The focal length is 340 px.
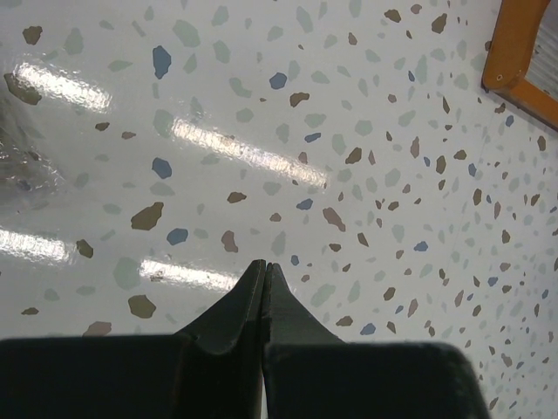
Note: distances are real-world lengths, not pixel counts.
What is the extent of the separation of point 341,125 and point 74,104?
7.99 inches

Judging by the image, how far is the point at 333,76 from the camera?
290 millimetres

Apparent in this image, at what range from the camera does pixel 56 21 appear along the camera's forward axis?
0.207 metres

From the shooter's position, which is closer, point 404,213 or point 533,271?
point 404,213

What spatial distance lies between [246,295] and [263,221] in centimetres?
17.8

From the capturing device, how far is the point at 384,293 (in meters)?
0.344

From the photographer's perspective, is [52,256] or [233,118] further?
[233,118]

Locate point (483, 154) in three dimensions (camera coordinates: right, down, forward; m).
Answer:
(0.224, -0.066, 0.380)

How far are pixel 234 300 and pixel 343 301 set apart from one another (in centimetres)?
24.3

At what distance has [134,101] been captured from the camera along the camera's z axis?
23.0 centimetres

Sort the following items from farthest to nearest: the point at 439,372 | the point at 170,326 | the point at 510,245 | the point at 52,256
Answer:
the point at 510,245 → the point at 170,326 → the point at 52,256 → the point at 439,372

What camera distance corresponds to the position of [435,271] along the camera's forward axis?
14.60 inches

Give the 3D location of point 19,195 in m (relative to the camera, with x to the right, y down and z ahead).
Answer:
(-0.166, -0.010, 0.210)

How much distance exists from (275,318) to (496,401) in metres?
0.516

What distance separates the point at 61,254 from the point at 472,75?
0.411 metres

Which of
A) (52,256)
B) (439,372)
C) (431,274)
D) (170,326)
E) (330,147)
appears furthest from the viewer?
(431,274)

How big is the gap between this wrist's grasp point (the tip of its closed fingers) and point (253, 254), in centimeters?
13.3

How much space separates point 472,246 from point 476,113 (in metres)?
0.150

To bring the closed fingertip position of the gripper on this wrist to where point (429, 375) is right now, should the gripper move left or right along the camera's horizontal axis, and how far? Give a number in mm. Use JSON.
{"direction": "right", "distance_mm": 22}

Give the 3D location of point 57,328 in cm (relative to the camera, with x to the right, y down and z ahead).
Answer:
(-15.4, 7.9, 22.8)

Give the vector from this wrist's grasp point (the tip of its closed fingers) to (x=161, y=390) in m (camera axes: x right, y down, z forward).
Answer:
(-0.003, -0.008, -0.117)

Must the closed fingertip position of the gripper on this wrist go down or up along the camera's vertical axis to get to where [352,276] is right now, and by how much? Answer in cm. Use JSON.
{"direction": "down", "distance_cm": 3.7}

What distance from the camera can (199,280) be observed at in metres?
0.264

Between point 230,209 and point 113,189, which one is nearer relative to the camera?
point 113,189

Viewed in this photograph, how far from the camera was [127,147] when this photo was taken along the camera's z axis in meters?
0.232

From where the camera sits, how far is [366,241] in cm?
32.6

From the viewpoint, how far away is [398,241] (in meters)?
0.343
